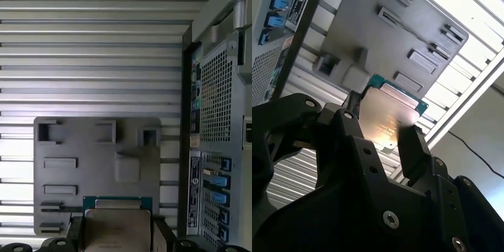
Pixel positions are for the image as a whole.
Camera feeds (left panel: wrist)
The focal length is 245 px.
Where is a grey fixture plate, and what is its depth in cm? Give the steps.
Location: (86, 148)
Opposite edges: (34, 176), (159, 176)
Size in pixels = 159 − 34 = 125 px
True size ≈ 21.7 cm
Depth = focal length × true size ÷ size in pixels = 245 × 21.7 ÷ 125 = 42.5 cm
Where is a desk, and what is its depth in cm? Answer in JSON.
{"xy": [86, 61], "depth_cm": 42.1}
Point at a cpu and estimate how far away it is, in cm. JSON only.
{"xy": [117, 234], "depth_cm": 15.7}
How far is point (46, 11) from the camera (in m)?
0.42
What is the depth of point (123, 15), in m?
0.42
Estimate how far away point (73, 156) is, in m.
0.42
